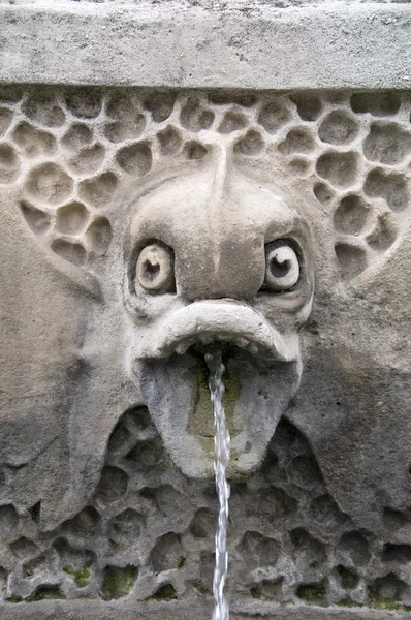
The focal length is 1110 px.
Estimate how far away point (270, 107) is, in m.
1.090
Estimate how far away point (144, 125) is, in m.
1.092
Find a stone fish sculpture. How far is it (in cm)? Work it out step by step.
Location: (222, 298)
Edge pixels: (213, 471), (216, 152)
Size in the image = √((216 - 213)² + (471 - 152)²) = 319 px
Actual size ≈ 29.8 cm
Depth = focal length · actual size / size in the image = 1110 · 29.8 / 319 = 103.7 cm
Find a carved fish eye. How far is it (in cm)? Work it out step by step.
Location: (281, 266)
Edge pixels: (281, 239), (281, 291)
Size in the image = 291 - 239 = 52 px
Actual size ≈ 4.9 cm
Depth = focal length · actual size / size in the image = 1110 · 4.9 / 52 = 104.6 cm
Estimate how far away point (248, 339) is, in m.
0.988
